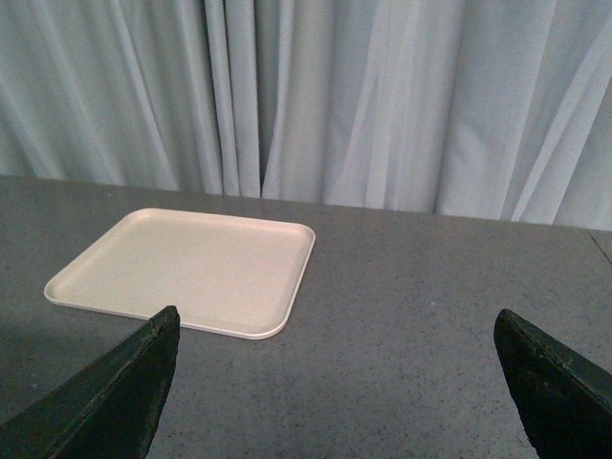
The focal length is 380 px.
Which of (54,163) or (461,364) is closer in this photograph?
(461,364)

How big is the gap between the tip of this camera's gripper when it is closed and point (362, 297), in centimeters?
37.3

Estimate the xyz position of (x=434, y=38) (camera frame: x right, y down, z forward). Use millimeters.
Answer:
(172, -263, 508)

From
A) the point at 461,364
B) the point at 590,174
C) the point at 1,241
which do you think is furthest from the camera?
the point at 1,241

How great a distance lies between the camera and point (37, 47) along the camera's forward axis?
0.631 meters

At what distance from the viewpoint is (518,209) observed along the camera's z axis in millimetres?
587

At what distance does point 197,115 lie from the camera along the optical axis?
2.016ft

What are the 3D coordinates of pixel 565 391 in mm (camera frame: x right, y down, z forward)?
(51, 31, 75)

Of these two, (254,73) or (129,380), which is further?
(254,73)

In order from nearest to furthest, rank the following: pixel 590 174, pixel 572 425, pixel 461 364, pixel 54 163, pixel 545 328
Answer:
pixel 572 425 → pixel 461 364 → pixel 545 328 → pixel 590 174 → pixel 54 163

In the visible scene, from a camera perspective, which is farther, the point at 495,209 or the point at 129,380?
the point at 495,209

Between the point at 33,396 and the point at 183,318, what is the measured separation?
150 mm

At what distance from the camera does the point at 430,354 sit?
390mm

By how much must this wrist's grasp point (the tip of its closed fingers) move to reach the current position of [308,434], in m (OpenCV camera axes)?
(-0.006, 0.147, 0.219)

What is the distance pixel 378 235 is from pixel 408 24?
0.951ft

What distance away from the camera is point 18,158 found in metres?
0.782

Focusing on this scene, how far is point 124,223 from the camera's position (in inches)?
23.89

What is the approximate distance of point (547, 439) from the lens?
0.263ft

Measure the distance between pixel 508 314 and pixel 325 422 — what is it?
275mm

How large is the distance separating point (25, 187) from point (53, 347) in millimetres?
492

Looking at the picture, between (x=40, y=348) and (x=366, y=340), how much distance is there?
0.347 meters

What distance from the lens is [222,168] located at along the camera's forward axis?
2.249 feet

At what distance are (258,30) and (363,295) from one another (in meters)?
0.400

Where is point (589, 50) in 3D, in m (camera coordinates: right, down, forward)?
(0.327, -0.213, 0.436)

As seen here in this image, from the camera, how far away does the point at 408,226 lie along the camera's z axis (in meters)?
0.610

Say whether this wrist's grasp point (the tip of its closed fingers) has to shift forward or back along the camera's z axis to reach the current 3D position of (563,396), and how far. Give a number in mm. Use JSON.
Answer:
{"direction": "back", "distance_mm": 25}

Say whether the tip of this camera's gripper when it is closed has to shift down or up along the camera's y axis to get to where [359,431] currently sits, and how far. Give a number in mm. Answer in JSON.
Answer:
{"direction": "down", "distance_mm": 145}
